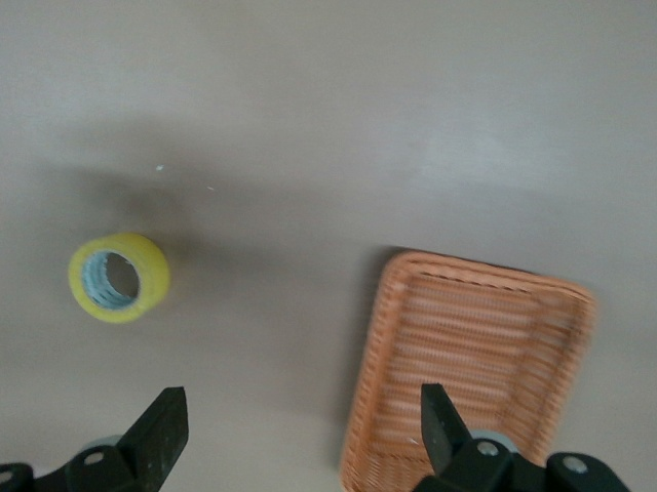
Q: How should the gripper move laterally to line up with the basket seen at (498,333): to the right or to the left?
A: right
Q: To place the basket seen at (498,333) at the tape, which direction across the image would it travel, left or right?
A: left
